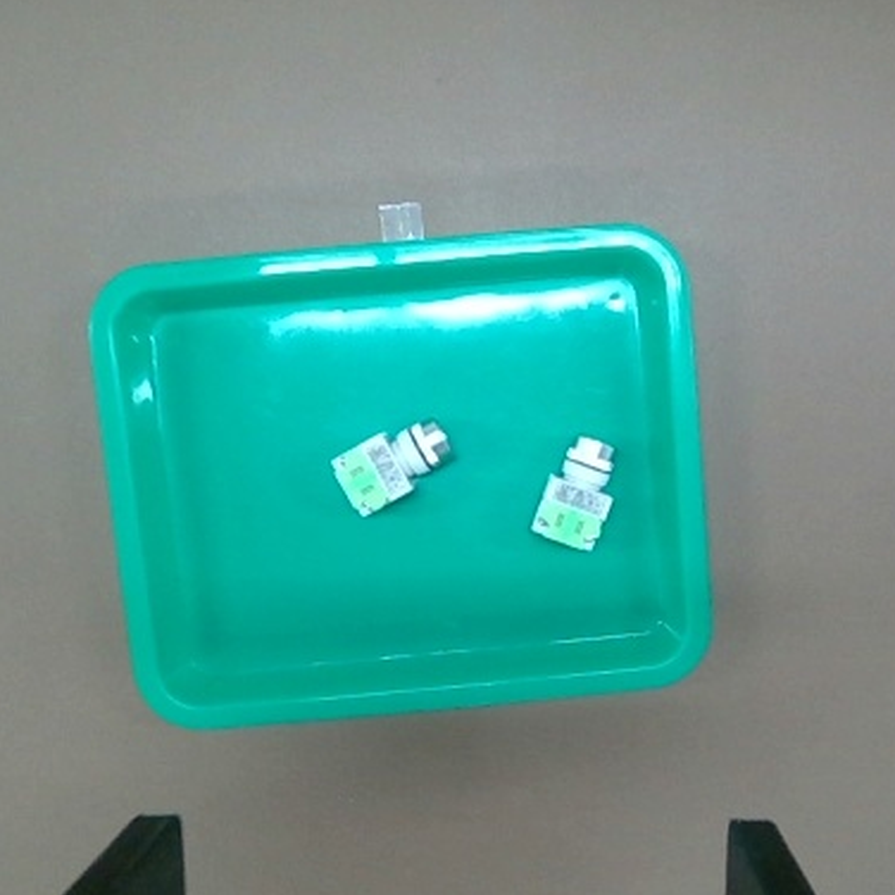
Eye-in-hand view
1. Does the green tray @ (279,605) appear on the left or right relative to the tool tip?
Left
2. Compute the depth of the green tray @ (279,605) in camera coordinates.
Roughly 21.7 in
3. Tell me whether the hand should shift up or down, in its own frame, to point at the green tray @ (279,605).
Down
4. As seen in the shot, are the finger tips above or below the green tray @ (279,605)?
Below
